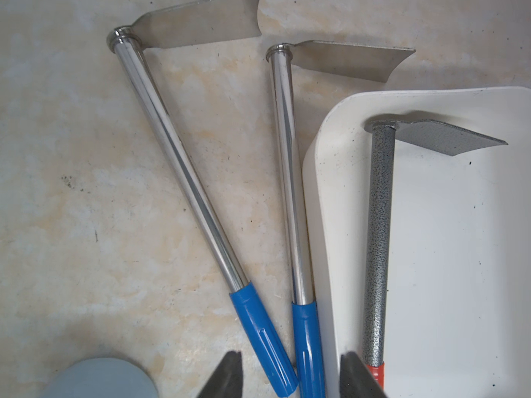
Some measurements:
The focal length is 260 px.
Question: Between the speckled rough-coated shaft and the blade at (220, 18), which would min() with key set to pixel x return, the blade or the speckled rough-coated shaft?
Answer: the blade

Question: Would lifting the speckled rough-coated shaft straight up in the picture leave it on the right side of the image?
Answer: yes

